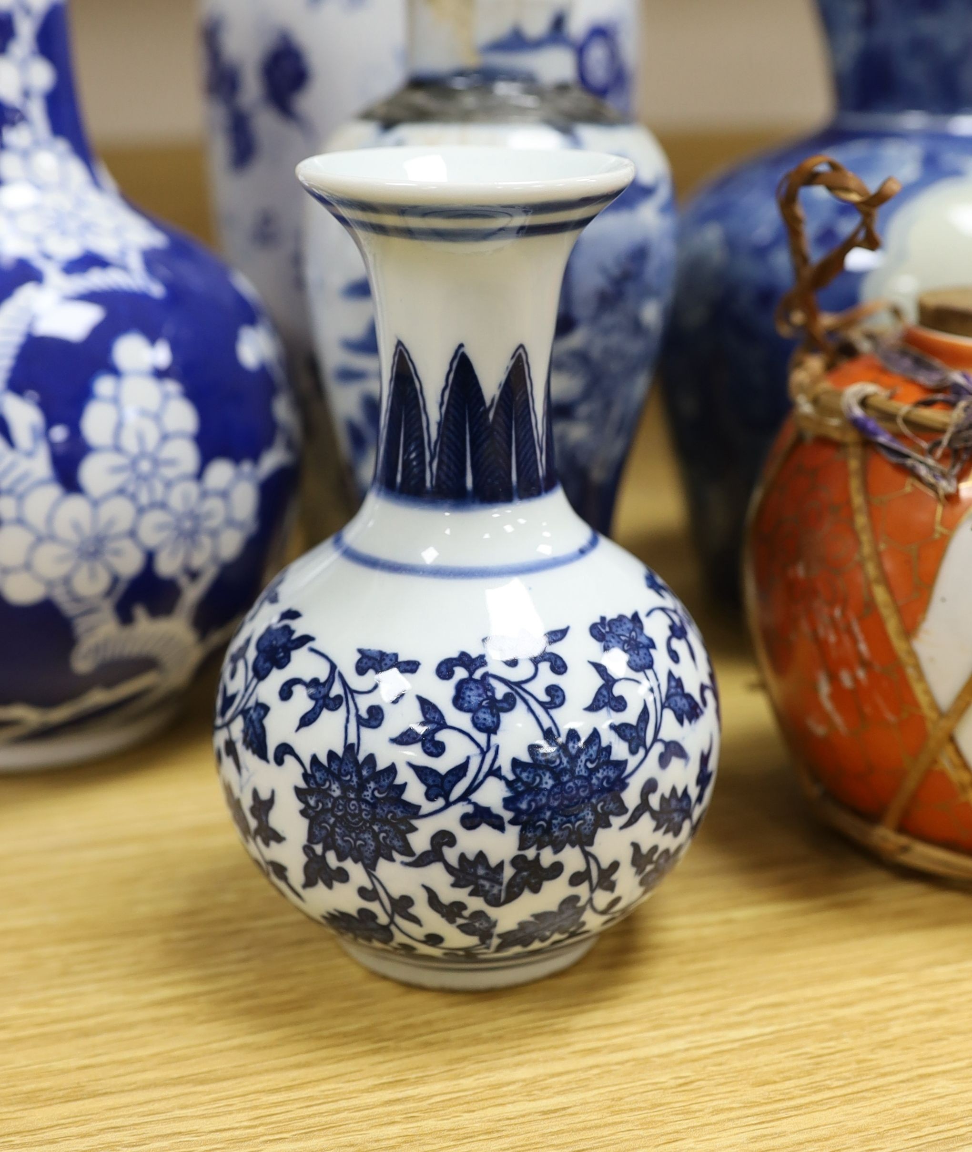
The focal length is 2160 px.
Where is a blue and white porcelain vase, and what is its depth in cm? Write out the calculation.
Position in the image: (469, 620)
Endpoints: (463, 147), (469, 983)
Apparent size = sqrt((469 - 463)^2 + (983 - 147)^2) = 836 px
Real size ≈ 18.0 cm
Depth = focal length * real size / apparent size = 2160 * 18.0 / 836 = 46.5 cm
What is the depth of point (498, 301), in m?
0.461
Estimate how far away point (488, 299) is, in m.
0.461
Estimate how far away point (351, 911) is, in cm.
47.0
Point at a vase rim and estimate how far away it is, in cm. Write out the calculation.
Position in the image: (465, 178)
Endpoints: (297, 175), (633, 175)
Apparent size = 633 - 297 = 336 px
Real size ≈ 7.1 cm
Depth = focal length * real size / apparent size = 2160 * 7.1 / 336 = 45.6 cm
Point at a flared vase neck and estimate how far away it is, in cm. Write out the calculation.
Position in the image: (467, 303)
Endpoints: (467, 147), (467, 504)
Apparent size = 504 - 147 = 357 px
Real size ≈ 7.7 cm
Depth = focal length * real size / apparent size = 2160 * 7.7 / 357 = 46.6 cm
